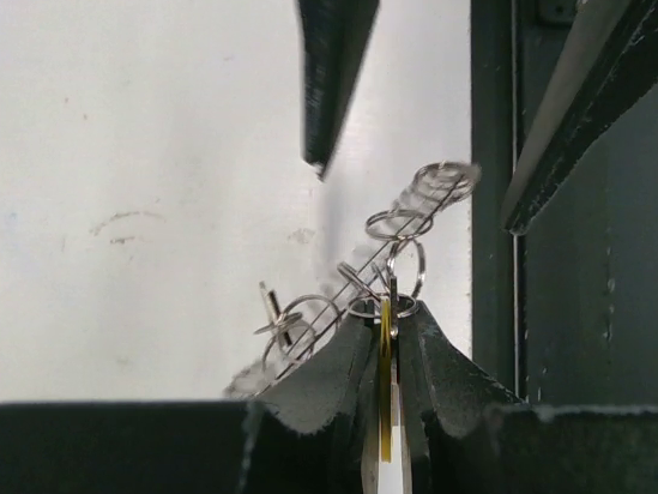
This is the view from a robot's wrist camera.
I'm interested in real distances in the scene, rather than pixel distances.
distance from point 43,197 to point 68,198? approx. 1.6 centimeters
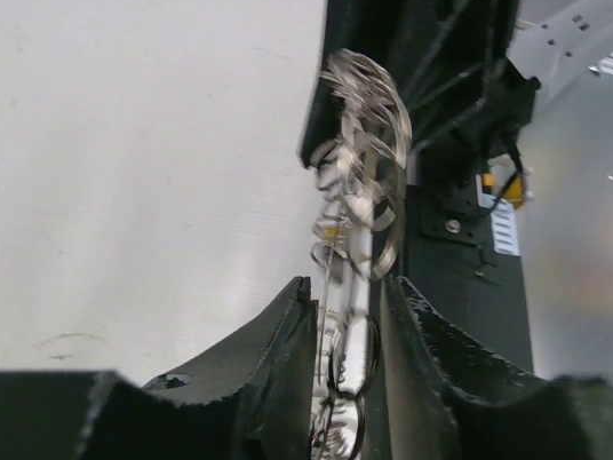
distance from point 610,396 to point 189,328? approx. 39.9 centimeters
